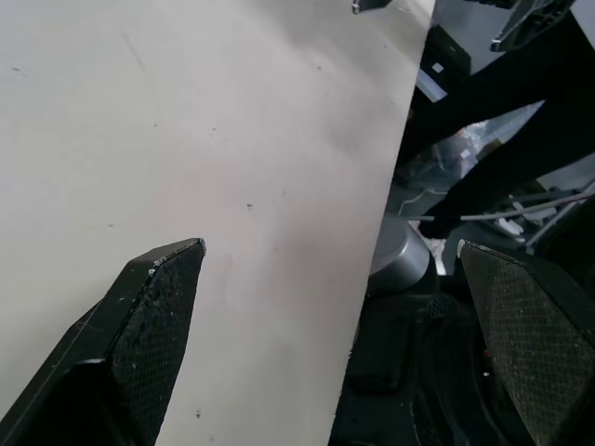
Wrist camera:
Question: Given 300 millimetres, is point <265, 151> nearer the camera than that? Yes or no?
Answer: Yes.

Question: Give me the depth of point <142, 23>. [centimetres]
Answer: 15.3 centimetres.

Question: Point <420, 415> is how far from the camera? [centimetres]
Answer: 21.7 centimetres.

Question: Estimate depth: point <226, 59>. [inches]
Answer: 6.8 inches.

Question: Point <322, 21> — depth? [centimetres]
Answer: 23.5 centimetres.

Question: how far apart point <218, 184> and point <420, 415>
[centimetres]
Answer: 18.3 centimetres.

